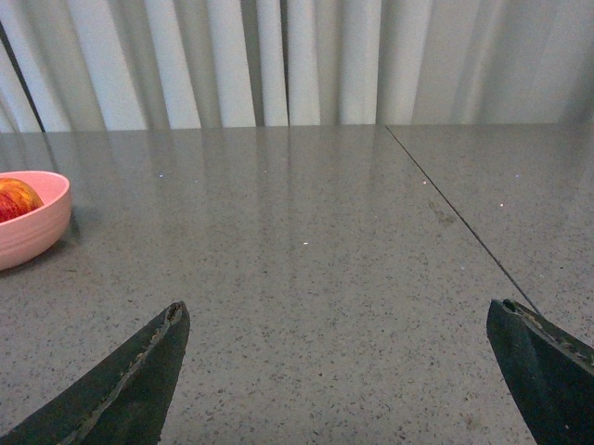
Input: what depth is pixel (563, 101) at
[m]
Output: about 0.729 m
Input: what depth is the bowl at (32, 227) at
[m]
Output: about 0.299 m
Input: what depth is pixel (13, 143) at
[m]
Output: about 0.659 m
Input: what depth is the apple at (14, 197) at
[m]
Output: about 0.323 m
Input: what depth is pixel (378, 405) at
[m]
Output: about 0.209 m
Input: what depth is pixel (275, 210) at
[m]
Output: about 0.414 m
